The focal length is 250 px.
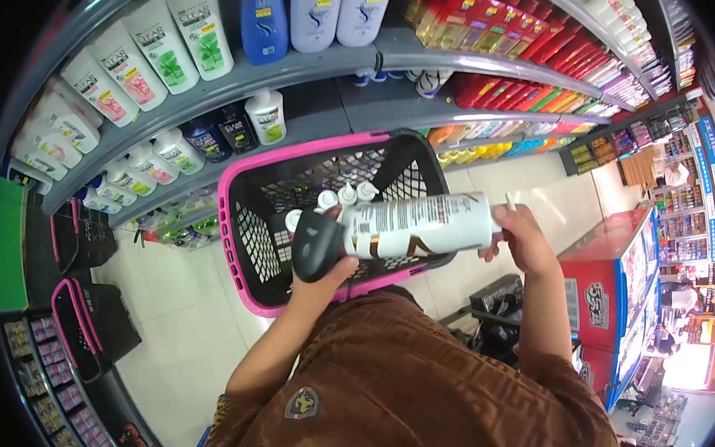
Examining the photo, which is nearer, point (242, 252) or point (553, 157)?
point (242, 252)

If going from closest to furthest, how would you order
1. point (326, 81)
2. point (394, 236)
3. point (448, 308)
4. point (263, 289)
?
point (394, 236), point (263, 289), point (326, 81), point (448, 308)

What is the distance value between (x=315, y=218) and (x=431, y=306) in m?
1.431

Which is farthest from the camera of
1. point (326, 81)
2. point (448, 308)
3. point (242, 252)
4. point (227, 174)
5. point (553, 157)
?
point (553, 157)

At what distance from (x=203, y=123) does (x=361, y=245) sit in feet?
1.515

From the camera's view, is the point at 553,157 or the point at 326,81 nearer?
the point at 326,81

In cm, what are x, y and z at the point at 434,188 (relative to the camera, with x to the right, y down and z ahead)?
(21.1, -10.0, 67.5)

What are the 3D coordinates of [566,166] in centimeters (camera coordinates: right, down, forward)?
(213.5, -63.5, 188.1)

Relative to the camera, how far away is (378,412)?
0.613 ft

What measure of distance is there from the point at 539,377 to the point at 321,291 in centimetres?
34.2

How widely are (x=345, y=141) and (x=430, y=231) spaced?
385mm

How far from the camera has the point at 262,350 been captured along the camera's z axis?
0.335 meters

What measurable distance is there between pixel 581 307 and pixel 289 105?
7.608 feet

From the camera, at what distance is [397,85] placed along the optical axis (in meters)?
0.814

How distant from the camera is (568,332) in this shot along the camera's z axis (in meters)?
0.267

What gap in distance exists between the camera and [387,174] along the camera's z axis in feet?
2.814

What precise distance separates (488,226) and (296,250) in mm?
237

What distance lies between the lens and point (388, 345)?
0.302m

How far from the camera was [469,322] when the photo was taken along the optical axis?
1.372 metres

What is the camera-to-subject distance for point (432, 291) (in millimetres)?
1538

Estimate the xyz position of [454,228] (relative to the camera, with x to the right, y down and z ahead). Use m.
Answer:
(0.114, 0.005, 0.282)

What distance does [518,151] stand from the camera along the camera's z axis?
1.537 m

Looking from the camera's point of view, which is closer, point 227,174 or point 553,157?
point 227,174
